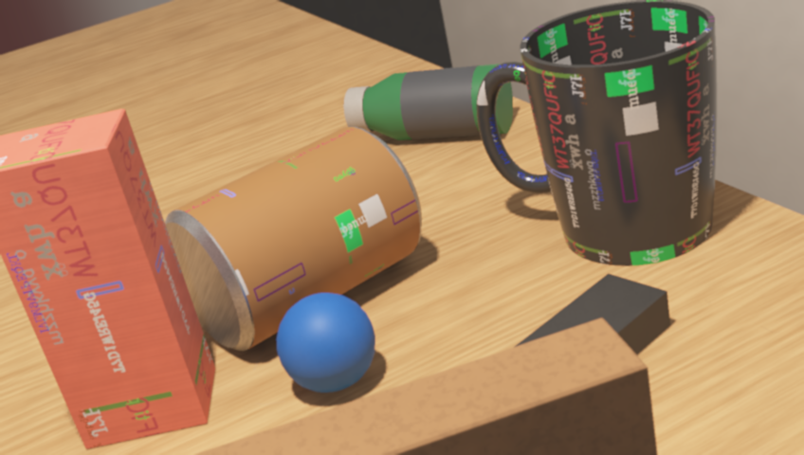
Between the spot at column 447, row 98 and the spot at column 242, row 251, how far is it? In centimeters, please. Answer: approx. 23.2 centimetres
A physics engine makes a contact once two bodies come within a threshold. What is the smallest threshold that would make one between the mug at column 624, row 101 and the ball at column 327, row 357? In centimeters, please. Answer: approx. 11.4 centimetres
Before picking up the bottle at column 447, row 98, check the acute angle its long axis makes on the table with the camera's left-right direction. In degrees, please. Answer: approx. 18°
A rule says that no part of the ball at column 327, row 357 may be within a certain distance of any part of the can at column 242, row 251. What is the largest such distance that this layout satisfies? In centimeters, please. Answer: approx. 1.4 centimetres
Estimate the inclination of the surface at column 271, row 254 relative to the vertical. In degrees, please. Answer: approx. 24°
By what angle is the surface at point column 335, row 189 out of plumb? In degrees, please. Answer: approx. 45°
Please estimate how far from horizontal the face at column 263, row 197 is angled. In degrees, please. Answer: approx. 24°
